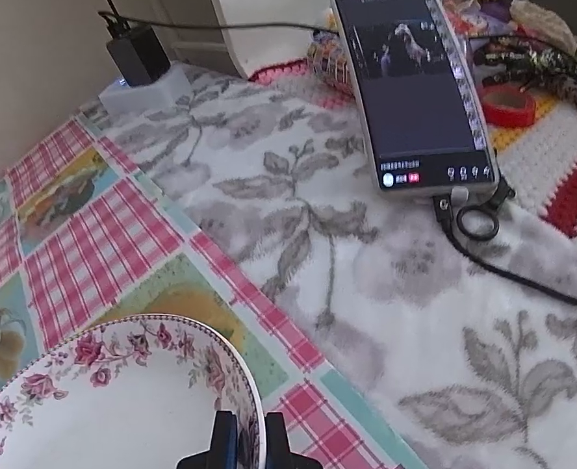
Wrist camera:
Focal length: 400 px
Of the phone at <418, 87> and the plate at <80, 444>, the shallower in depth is the plate.
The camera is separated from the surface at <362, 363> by 6.9 inches.
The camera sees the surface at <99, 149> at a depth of 15.6 inches.
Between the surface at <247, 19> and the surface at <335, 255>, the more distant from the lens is the surface at <247, 19>.
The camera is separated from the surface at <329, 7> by 17.1 inches.
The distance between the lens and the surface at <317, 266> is 8.6 inches.
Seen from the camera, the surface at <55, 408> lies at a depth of 6.5 inches.
